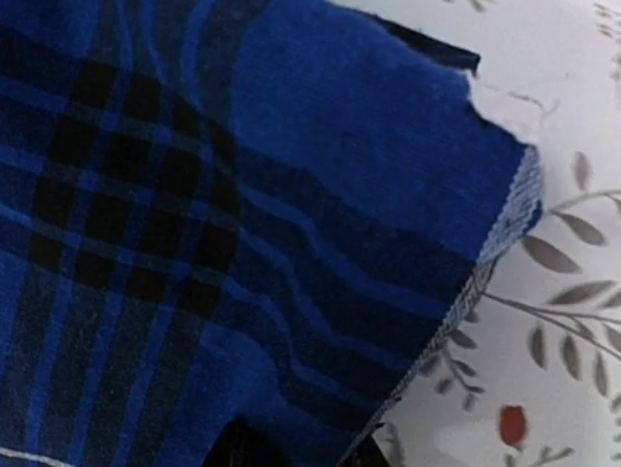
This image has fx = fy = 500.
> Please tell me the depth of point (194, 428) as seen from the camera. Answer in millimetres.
approx. 98 mm
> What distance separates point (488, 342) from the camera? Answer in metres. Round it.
approx. 0.09 m
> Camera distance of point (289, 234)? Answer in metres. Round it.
approx. 0.08 m
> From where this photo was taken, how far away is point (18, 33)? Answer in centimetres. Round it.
approx. 8 cm
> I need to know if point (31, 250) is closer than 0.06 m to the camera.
no
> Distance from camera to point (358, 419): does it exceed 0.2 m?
no
